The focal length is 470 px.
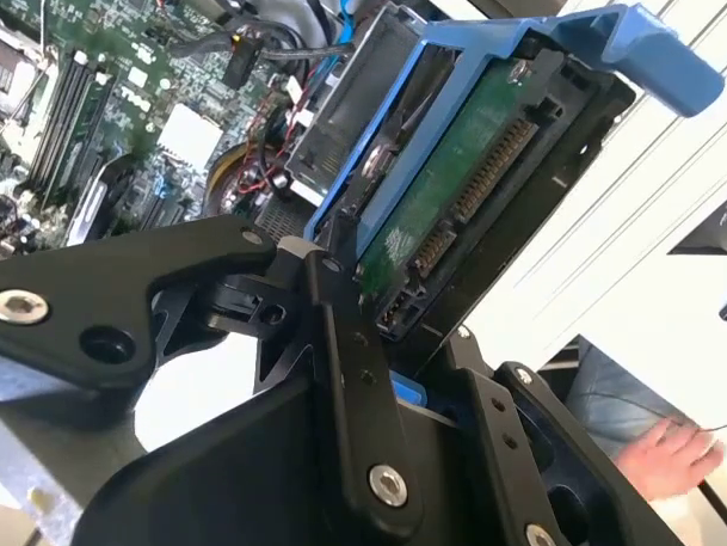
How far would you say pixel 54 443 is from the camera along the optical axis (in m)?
0.06

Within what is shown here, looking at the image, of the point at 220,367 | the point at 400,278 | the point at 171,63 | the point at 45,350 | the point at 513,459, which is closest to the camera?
the point at 45,350

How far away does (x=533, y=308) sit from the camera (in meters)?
0.55

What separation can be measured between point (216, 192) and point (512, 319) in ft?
1.20

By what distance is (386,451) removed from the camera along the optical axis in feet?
0.23

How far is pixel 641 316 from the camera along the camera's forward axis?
59.6 cm

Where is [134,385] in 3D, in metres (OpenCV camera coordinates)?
(-0.031, 0.015, 0.064)

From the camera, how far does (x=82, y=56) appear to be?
1.314ft

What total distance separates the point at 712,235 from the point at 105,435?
61.1cm

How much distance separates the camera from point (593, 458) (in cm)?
9.8

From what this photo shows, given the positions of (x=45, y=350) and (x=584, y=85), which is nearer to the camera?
(x=45, y=350)

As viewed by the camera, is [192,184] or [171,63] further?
[192,184]

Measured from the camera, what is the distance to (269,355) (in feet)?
0.36

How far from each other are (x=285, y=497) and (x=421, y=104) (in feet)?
0.41

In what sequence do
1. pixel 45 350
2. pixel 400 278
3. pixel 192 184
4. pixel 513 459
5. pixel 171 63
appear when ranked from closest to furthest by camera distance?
pixel 45 350, pixel 513 459, pixel 400 278, pixel 171 63, pixel 192 184

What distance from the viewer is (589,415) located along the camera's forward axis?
94.1 cm

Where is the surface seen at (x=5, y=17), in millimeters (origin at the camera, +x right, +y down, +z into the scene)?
(-300, -214, 389)

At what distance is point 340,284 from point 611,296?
0.53 metres

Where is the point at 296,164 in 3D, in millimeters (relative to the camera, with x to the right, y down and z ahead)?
(-43, -70, 305)

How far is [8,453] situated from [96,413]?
1.1cm

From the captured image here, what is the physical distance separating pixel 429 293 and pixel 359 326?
25 mm

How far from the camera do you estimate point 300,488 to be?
67mm
